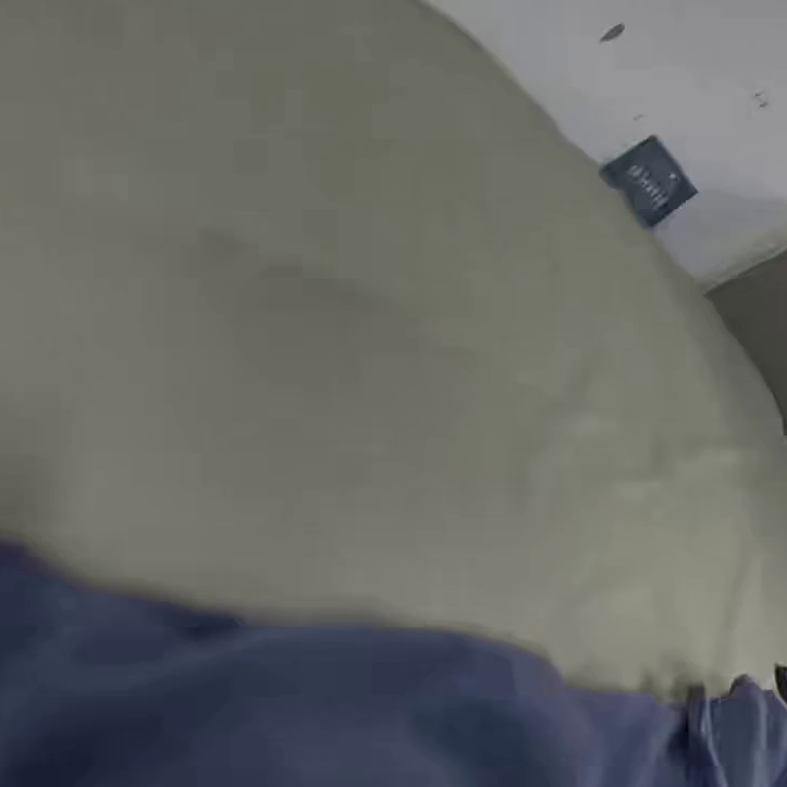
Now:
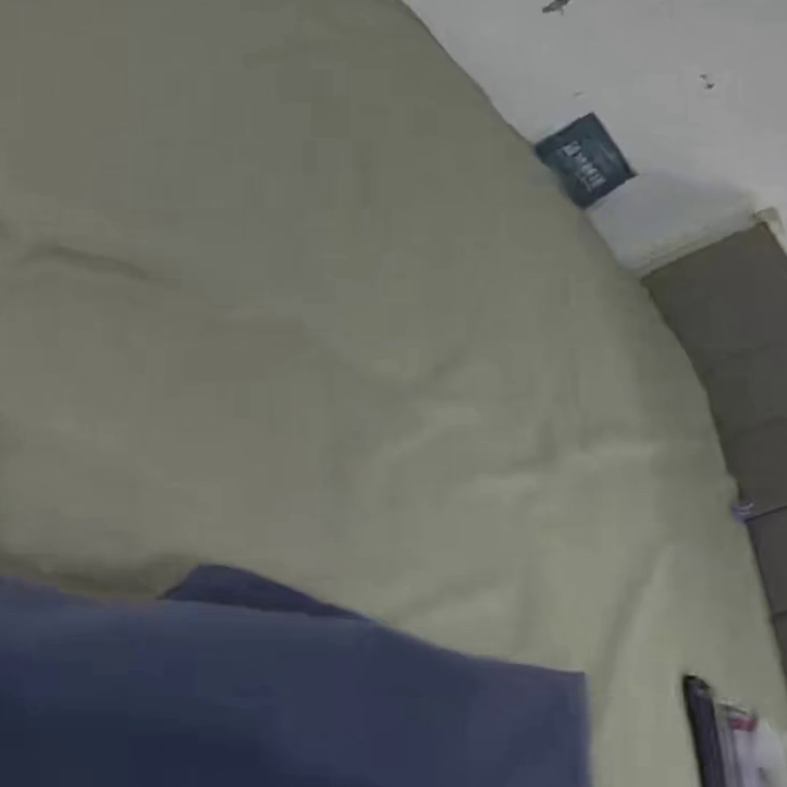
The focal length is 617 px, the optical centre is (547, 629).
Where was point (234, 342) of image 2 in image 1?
[423, 365]
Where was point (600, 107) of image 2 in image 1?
[661, 129]
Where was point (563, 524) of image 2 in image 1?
[676, 527]
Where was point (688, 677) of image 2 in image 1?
[781, 668]
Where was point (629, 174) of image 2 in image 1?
[691, 193]
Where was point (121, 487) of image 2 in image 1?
[361, 487]
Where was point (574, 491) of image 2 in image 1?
[681, 498]
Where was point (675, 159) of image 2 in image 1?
[734, 176]
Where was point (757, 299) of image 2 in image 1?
out of view
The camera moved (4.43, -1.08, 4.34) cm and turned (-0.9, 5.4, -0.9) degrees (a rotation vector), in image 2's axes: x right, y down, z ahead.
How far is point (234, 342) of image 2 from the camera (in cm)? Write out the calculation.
Same point in image 1: (423, 365)
Lens distortion: too large to triangulate
Estimated depth ~ 20.3 cm
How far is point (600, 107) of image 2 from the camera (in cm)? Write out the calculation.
Same point in image 1: (661, 129)
Lens distortion: too large to triangulate
Estimated depth ~ 83.6 cm
